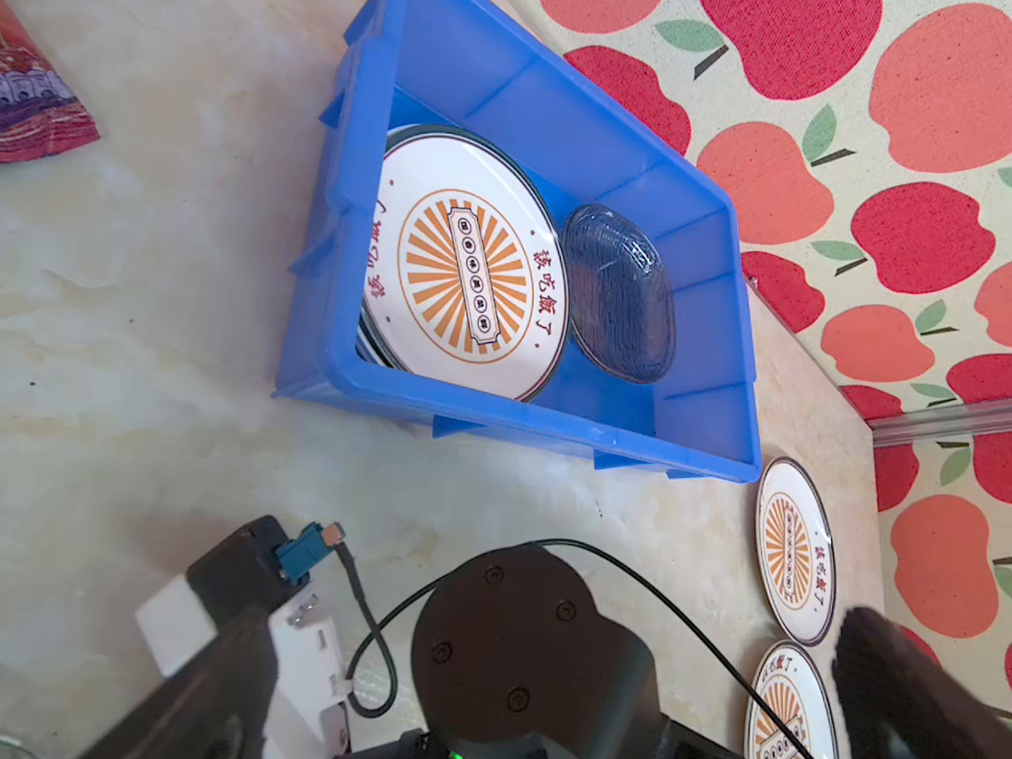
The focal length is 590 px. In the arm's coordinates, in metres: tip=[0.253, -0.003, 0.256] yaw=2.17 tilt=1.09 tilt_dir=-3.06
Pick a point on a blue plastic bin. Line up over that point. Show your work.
Blue plastic bin: at (439, 60)
Where the gripper would land: (155, 602)
Error right in the image ≈ 0.083 m
Error up in the image ≈ 0.308 m
Image right, in the arm's axes = (cos(yaw), sin(yaw)) = (cos(2.17), sin(2.17)) = (-0.564, 0.826)
Image up, in the arm's axes = (-sin(yaw), cos(yaw)) = (-0.826, -0.564)
Move = error right · image right + error up · image up = 0.083 · (-0.564, 0.826) + 0.308 · (-0.826, -0.564) = (-0.301, -0.105) m
New position = tip + move = (0.253, -0.003) + (-0.301, -0.105) = (-0.048, -0.108) m
Length of the move = √((-0.301)² + (-0.105)²) = 0.319 m
Already lined up (within 0.02 m)? 0.319 ≥ 0.02, so no
